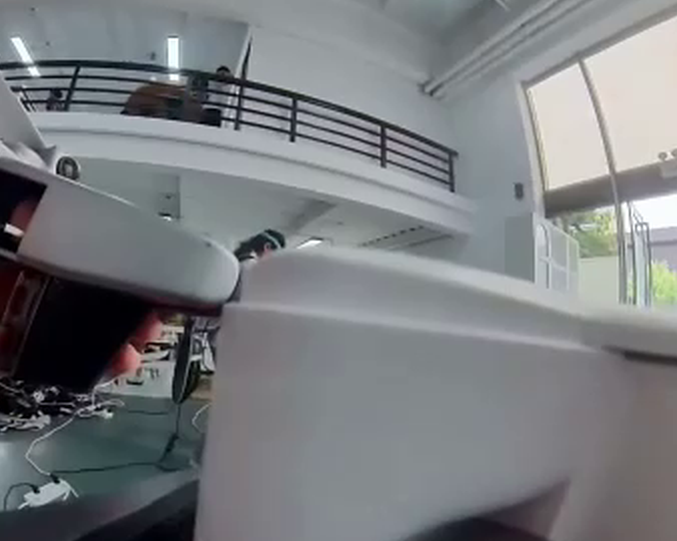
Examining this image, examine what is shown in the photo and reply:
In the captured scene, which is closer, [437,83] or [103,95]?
[103,95]

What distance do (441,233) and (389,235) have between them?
37.58 inches

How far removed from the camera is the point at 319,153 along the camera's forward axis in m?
2.971

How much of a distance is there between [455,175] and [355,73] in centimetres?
182.8

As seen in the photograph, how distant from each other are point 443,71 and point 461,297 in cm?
523.0

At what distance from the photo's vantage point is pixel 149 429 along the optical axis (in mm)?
1501

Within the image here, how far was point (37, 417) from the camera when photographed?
3.410 feet

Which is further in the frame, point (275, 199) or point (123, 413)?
point (275, 199)

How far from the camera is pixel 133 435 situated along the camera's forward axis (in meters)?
1.360

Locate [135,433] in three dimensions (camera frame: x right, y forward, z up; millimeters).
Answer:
(-1208, 1394, -1010)

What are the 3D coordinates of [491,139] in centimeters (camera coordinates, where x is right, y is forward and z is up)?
(195.0, 369.4, 162.4)

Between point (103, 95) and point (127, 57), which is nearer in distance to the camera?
point (103, 95)

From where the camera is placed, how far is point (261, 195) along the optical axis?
3.269m

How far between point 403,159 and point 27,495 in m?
4.364

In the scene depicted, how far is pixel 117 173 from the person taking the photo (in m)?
2.560

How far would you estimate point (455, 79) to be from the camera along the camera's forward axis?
384.2 cm

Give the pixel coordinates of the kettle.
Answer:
(489, 421)

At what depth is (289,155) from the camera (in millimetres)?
2832
